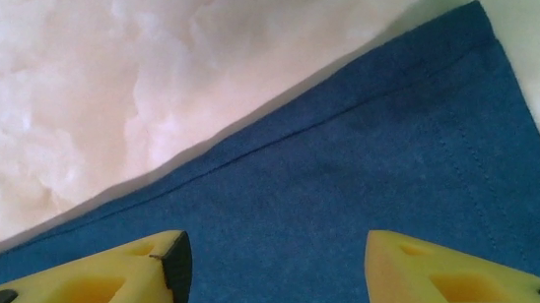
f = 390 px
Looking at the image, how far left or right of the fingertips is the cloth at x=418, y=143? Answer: right 0.044 metres
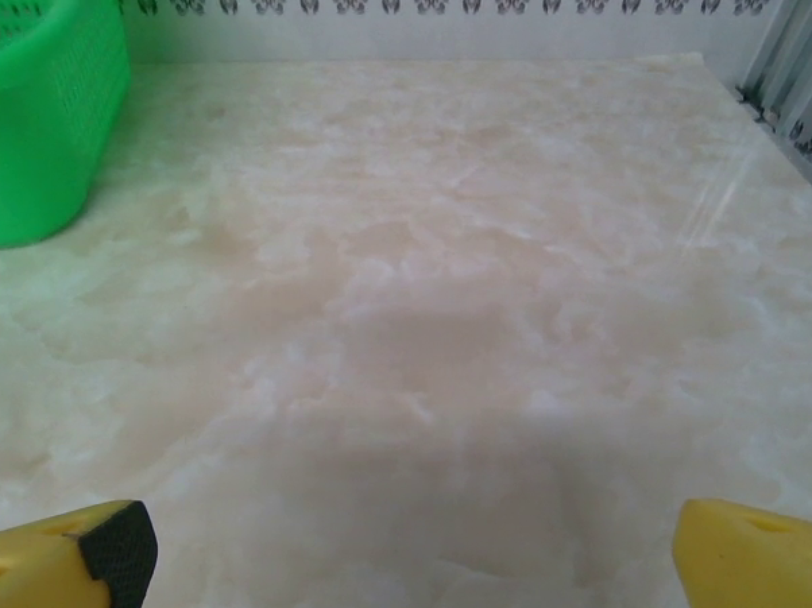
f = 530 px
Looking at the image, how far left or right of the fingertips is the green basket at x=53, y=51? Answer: left 0.145 metres
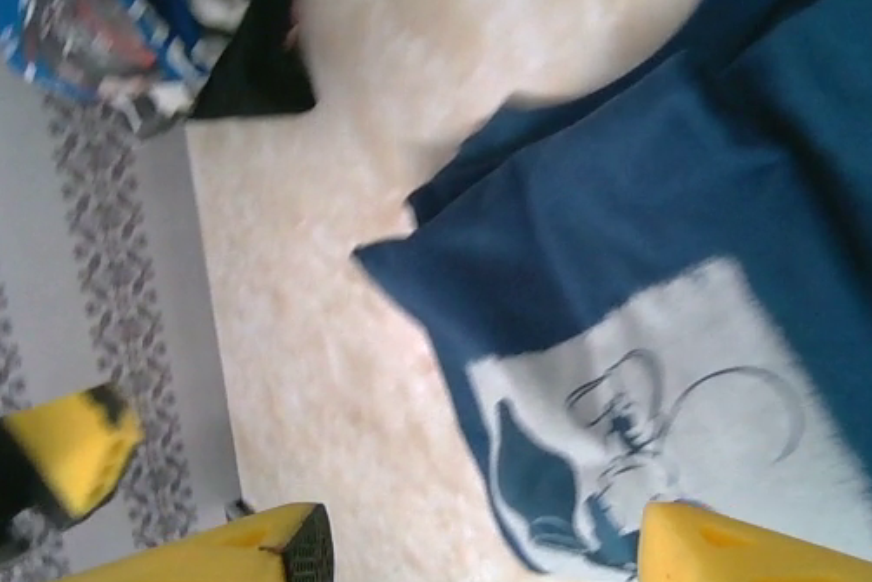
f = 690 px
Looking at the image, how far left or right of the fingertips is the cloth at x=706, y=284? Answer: right 0.075 metres
